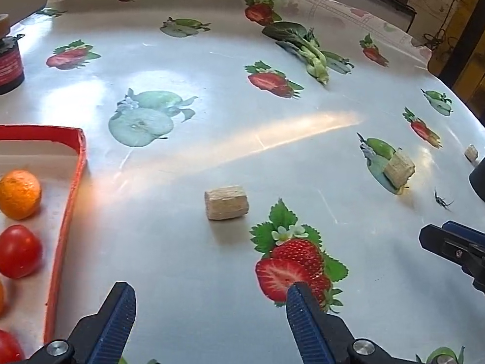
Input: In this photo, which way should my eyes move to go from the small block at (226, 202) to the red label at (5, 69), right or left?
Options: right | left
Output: left
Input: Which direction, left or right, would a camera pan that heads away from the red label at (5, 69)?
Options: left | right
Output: right
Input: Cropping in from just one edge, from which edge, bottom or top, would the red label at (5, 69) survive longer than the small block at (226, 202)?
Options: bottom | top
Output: bottom
